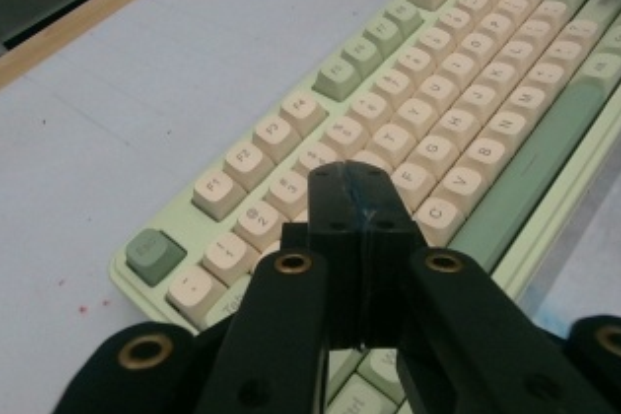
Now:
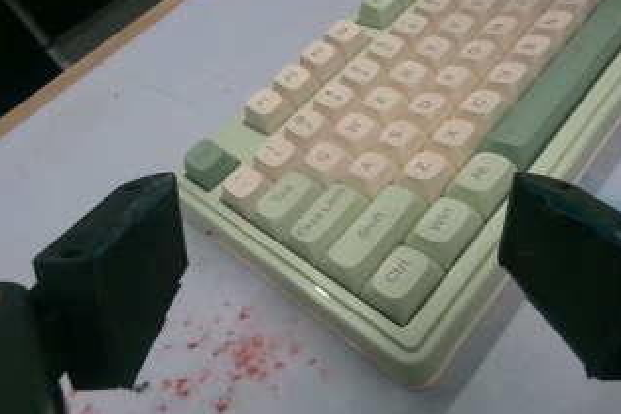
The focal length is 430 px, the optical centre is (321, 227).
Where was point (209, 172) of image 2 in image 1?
[154, 268]
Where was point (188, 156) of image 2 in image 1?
[130, 247]
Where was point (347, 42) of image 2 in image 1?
[304, 119]
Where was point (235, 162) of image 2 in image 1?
[182, 253]
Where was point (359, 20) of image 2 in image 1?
[316, 87]
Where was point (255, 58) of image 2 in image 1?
[202, 96]
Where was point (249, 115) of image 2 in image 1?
[197, 196]
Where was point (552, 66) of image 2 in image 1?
[506, 176]
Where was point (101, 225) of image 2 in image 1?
on the gripper
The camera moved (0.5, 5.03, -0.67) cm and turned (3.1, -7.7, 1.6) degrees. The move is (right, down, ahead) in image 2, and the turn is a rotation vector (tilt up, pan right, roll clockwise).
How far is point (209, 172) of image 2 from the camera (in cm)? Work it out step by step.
Same point in image 1: (154, 268)
Lens distortion: small
With the camera's turn undone = (154, 268) rotated by (-3.1, 7.7, -1.6) degrees = (218, 293)
Parallax in y = 293 - 172 = 121 px
Pixels from centre = 293 - 227 = 66 px
Depth = (focal length * move down - pixels from centre * move ahead) / parallax = (430 * 5.03 - 66 * (-0.67)) / 121 = (2162.9 - (-44.22)) / 121 = 2207.12 / 121 = 18.2 cm
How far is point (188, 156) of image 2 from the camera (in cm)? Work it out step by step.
Same point in image 1: (130, 247)
Lens distortion: small
With the camera's turn undone = (130, 247) rotated by (-3.1, 7.7, -1.6) degrees = (196, 273)
Parallax in y = 273 - 156 = 117 px
Pixels from centre = 273 - 227 = 46 px
Depth = (focal length * move down - pixels from centre * move ahead) / parallax = (430 * 5.03 - 46 * (-0.67)) / 117 = (2162.9 - (-30.82)) / 117 = 2193.72 / 117 = 18.7 cm
